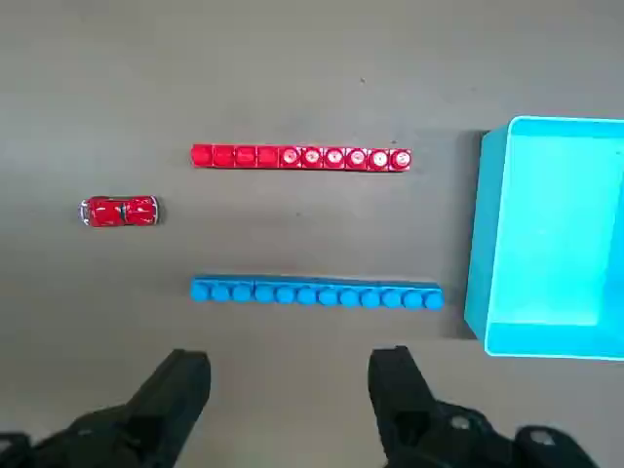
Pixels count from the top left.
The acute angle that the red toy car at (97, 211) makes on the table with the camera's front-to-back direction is 85°.
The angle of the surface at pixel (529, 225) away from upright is 90°.
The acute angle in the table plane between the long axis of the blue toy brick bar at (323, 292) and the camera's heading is 88°.
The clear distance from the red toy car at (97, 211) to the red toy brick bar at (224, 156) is 0.083 m.
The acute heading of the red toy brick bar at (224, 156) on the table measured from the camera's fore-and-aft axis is 87°.
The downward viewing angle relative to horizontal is 82°.
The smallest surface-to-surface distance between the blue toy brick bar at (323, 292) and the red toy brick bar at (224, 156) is 0.159 m.
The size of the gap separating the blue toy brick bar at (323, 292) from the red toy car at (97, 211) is 0.099 m.
